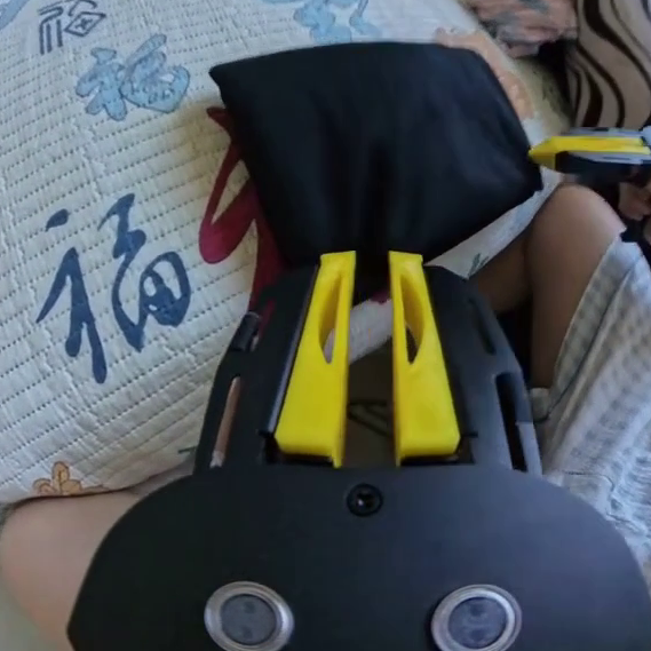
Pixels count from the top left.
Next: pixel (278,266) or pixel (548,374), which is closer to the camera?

Looking at pixel (278,266) and pixel (548,374), what sits nearer the lens is pixel (278,266).

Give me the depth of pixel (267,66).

Along the camera's viewing axis, pixel (267,66) is 19.4cm out.

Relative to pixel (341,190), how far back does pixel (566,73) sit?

Behind pixel (341,190), at a greater camera distance, sits pixel (566,73), by 18.2cm.

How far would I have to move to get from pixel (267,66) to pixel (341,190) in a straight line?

Taking depth into account, pixel (267,66) and pixel (341,190) are 11.8cm apart.

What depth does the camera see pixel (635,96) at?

Pixel (635,96) appears at a camera distance of 28.0cm.

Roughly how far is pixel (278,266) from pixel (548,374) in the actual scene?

Pixel (278,266) and pixel (548,374) sit about 39.1cm from each other.

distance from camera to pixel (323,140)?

Measured from the camera, pixel (323,140) is 21.1cm away.

